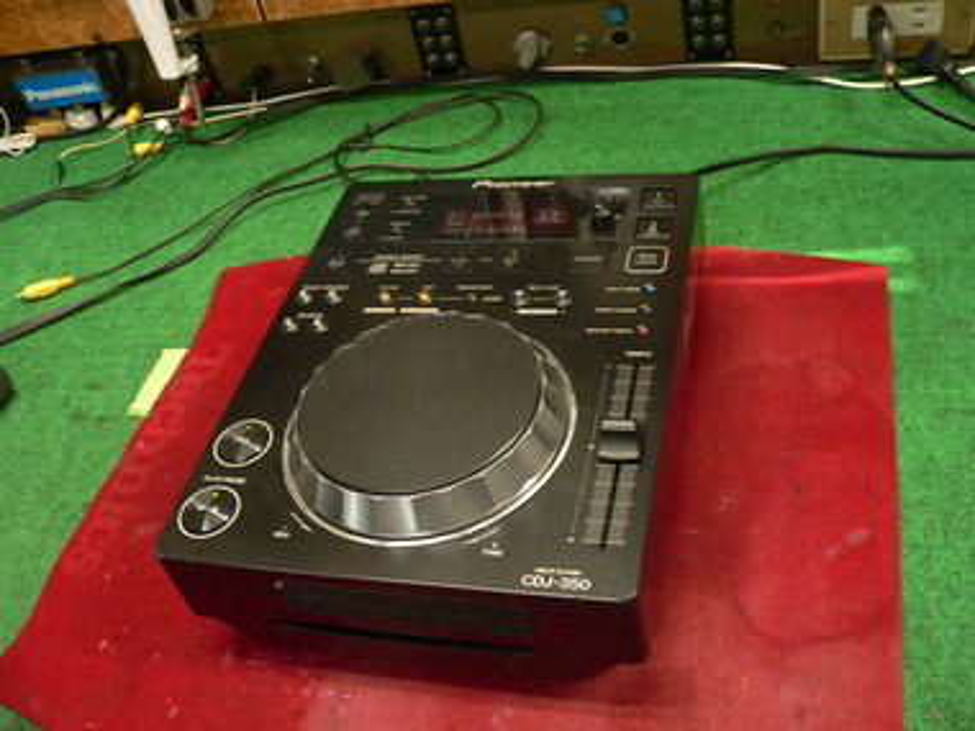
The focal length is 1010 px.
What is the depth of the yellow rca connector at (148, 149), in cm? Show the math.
Opposite edges: (131, 152), (164, 143)
True size ≈ 3.1 cm
Size in pixels = √((164 − 131)² + (152 − 143)²) = 34 px
Distance = focal length × true size ÷ size in pixels = 1010 × 3.1 ÷ 34 = 92.1 cm
